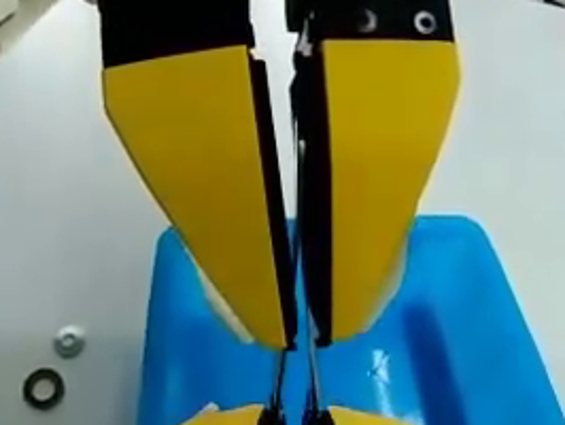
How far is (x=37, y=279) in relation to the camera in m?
0.200

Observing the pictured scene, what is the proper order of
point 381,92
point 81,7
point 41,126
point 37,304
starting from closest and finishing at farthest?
point 381,92, point 37,304, point 41,126, point 81,7

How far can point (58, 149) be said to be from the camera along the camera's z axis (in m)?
0.279

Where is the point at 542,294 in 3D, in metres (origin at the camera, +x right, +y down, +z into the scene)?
(0.135, 0.043, 0.204)

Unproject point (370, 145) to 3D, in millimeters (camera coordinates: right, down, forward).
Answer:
(13, -10, 63)

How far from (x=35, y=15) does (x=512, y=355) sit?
143.43 inches

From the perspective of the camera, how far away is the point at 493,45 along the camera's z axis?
465 mm

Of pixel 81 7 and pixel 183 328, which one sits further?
pixel 81 7

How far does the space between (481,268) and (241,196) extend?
123 mm

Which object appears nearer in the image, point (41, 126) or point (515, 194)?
point (515, 194)

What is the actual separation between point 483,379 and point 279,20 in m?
0.433

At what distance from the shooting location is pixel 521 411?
11.9 cm

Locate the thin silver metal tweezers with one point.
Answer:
(279,381)

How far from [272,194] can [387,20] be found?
0.101ft

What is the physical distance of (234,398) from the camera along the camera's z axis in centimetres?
16.2

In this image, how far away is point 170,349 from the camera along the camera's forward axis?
0.463 feet

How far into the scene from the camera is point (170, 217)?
64 mm

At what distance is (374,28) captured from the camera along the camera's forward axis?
0.195 feet
